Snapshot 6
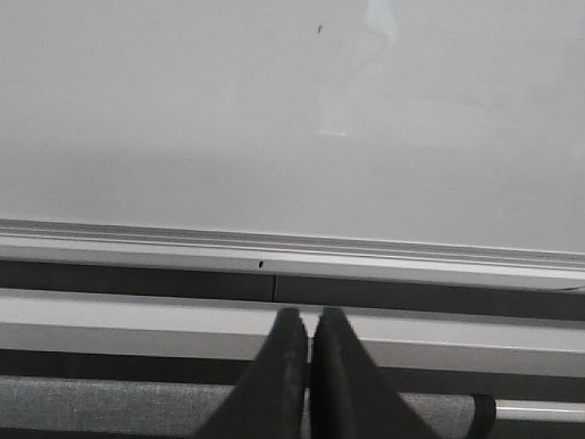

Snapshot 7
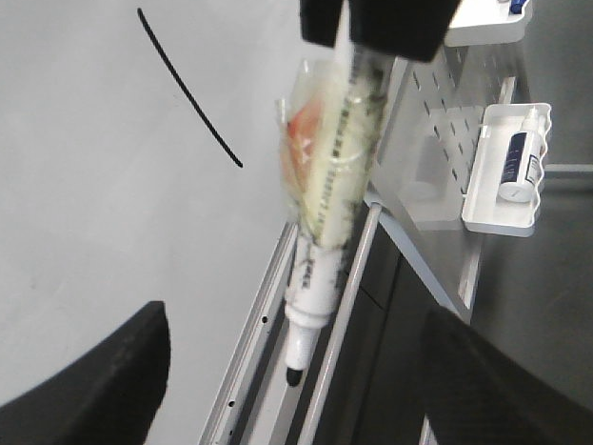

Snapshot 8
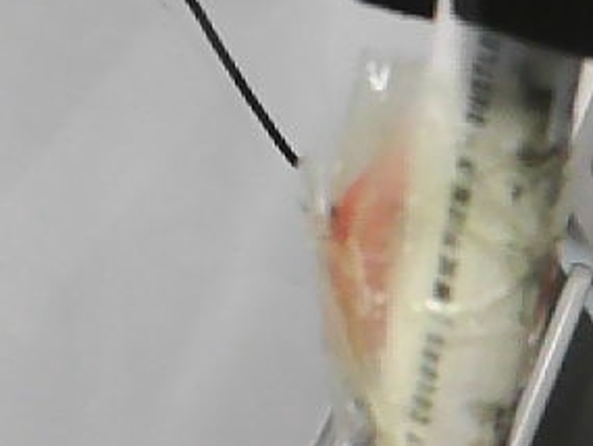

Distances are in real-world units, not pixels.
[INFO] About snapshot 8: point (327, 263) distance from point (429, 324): 0.015 m
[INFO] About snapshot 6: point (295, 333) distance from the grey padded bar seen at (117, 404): 0.208 m
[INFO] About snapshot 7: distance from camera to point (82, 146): 0.191 m
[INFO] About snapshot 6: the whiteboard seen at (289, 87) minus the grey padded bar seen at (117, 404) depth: -0.048 m
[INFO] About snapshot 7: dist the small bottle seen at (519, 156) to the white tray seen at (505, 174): 0.029 m
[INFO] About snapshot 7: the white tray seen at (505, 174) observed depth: 0.596 m
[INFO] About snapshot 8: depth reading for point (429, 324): 0.089 m
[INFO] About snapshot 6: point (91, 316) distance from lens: 0.258 m
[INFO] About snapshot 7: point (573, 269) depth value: 0.930 m
